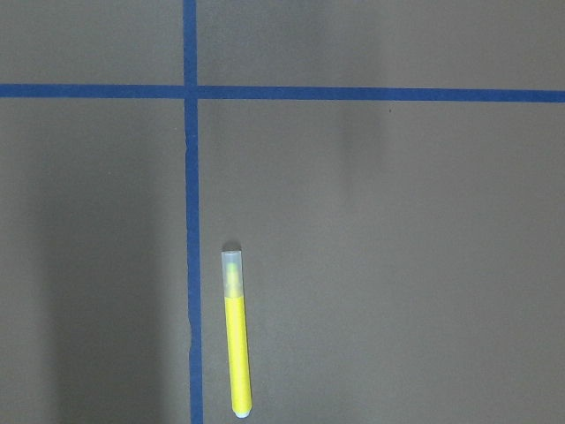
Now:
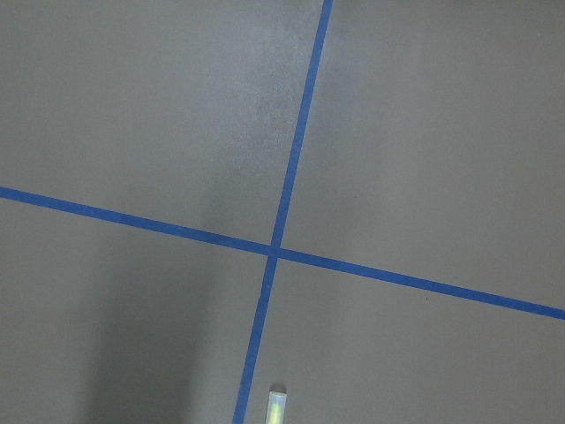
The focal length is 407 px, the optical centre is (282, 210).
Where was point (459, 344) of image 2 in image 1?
[368, 190]
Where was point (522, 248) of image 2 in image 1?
[426, 75]
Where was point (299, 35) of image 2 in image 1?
out of view
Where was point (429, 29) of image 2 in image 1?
out of view
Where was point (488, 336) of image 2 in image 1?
[397, 176]
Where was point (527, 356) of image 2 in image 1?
[439, 189]
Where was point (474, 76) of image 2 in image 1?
out of view
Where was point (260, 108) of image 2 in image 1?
out of view
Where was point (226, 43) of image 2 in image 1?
out of view
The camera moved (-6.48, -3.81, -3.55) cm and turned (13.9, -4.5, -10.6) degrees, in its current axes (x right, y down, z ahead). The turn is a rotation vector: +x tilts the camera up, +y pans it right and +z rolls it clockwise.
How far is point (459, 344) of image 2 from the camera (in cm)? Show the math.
Match in image 1: (368, 190)
Lens distortion: small
Corrected for the turn = (368, 190) rotated by (-13.9, 4.5, 10.6) degrees = (397, 310)
Parallax in x = 397 − 459 = -62 px
Pixels from centre = 397 − 282 = 115 px
Depth = (focal length × move right − pixels from centre × move ahead) ÷ parallax = (407 × (-6.48) − 115 × (-3.55)) ÷ (-62) = (-2637.36 − (-408.25)) ÷ (-62) = -2229.11 ÷ (-62) = 36.0 cm
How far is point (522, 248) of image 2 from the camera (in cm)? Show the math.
Match in image 1: (426, 75)
Lens distortion: small
Corrected for the turn = (426, 75) rotated by (-13.9, 4.5, 10.6) degrees = (470, 206)
Parallax in x = 470 − 522 = -52 px
Pixels from centre = 470 − 282 = 188 px
Depth = (focal length × move right − pixels from centre × move ahead) ÷ parallax = (407 × (-6.48) − 188 × (-3.55)) ÷ (-52) = (-2637.36 − (-667.4)) ÷ (-52) = -1969.96 ÷ (-52) = 37.9 cm
